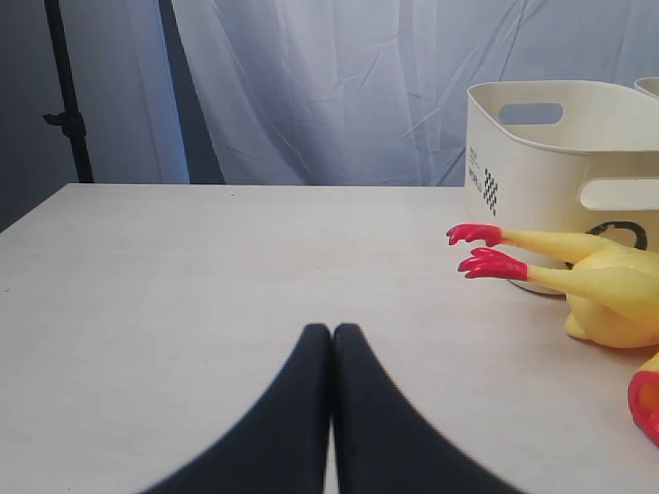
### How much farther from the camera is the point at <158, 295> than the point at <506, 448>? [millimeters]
155 millimeters

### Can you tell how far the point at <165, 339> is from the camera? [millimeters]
424 millimeters

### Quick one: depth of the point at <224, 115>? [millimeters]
935 millimeters

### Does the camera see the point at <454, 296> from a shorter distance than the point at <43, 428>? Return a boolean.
false

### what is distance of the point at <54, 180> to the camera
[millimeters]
1010 millimeters

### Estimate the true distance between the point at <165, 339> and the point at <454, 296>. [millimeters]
257 millimeters

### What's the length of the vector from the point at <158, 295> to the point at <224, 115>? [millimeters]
529 millimeters

